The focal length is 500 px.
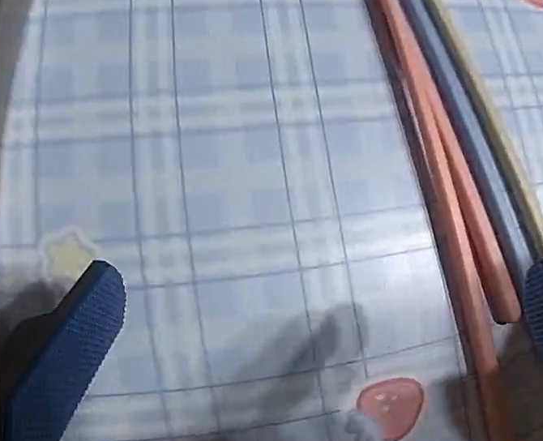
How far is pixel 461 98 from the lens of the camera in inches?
7.22

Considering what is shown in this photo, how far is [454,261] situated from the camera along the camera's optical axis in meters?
0.17

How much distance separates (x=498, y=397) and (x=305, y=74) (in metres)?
0.14

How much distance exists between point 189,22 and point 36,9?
6.2 cm

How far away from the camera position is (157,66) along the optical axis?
0.558ft

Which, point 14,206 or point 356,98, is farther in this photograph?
point 356,98

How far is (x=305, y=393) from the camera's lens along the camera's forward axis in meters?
0.16

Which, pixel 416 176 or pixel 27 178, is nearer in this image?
pixel 27 178

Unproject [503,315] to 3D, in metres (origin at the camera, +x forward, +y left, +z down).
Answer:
(0.170, -0.085, 0.038)

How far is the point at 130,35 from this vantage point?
170 millimetres

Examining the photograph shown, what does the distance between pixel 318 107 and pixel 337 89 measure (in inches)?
0.43

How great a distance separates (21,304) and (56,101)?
0.07 m

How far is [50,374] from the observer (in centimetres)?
8.4

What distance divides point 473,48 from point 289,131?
0.305 feet

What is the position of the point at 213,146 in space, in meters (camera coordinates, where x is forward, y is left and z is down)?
(0.169, 0.020, -0.025)

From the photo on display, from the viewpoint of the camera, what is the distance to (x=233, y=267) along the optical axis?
163 millimetres

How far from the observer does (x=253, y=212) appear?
0.548 ft

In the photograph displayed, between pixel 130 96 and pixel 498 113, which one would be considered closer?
pixel 130 96

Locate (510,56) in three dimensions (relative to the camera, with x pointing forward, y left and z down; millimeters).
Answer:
(196, -107, -71)

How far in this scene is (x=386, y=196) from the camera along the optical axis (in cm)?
17.5

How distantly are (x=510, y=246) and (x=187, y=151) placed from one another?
125mm
